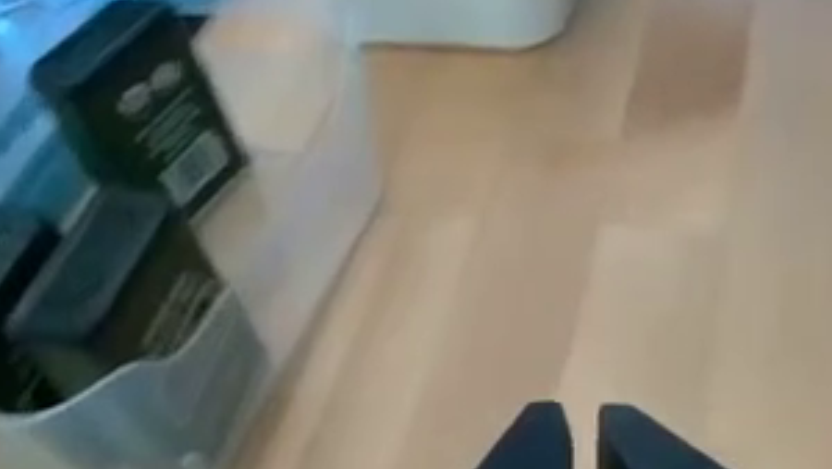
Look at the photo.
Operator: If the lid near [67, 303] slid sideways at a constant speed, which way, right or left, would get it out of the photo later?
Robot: right
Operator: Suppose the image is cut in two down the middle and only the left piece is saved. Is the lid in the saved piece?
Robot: yes
